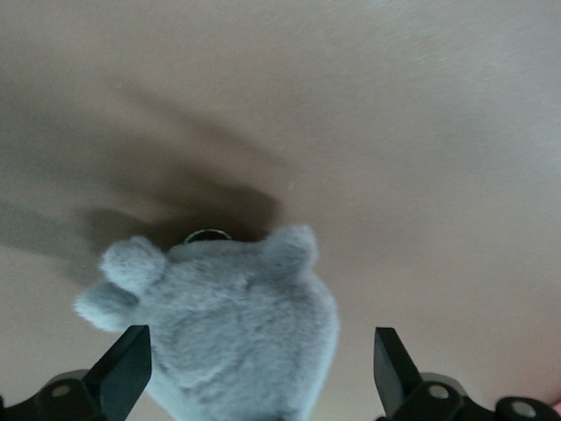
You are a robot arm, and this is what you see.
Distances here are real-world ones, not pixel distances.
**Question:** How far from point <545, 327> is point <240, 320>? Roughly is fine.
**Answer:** roughly 29 cm

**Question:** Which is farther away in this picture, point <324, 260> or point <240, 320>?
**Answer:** Point <324, 260> is the farther one.

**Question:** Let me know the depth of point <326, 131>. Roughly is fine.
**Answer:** The depth is 16 cm.

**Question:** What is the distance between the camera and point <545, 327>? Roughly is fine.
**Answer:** Maybe 31 cm.

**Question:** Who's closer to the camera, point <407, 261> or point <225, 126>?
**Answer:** Point <225, 126>, I think.

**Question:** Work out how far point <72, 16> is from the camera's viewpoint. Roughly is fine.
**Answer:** Somewhere near 12 cm.

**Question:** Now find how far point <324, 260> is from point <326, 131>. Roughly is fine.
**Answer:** Roughly 8 cm.

